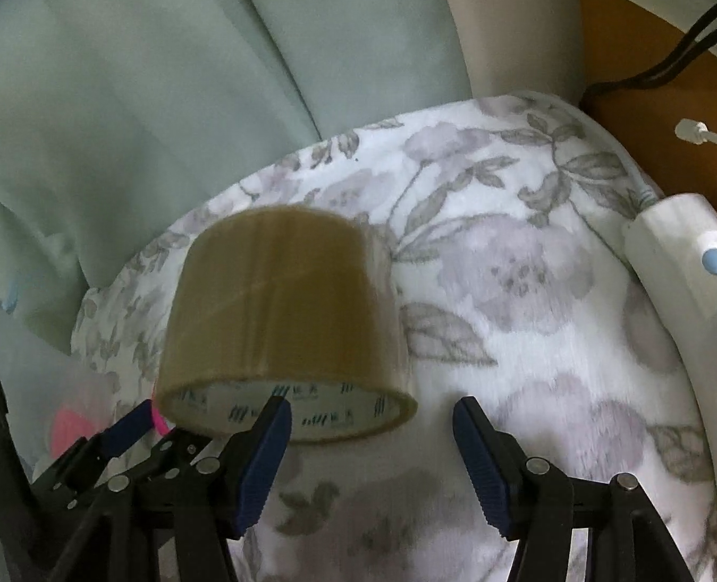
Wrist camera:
Relative to the camera, is the point at (593,272) nearer than the point at (496,563)?
A) Yes
B) No
Answer: B
Who's closer to the camera, the point at (335,564) or the point at (283,159)?
A) the point at (335,564)
B) the point at (283,159)
Answer: A
So how far away from us is the point at (580,379) in this picture?
A) 47 millimeters
B) 95 millimeters
Answer: B
How far is the point at (330,458) from where the picture was taken?
A) 227 millimeters
B) 423 millimeters
C) 121 millimeters
Answer: C
How far into the scene is the point at (607,336), counting from the camera?
A) 61 millimeters
B) 97 millimeters
C) 38 millimeters
D) 24 millimeters
Answer: B
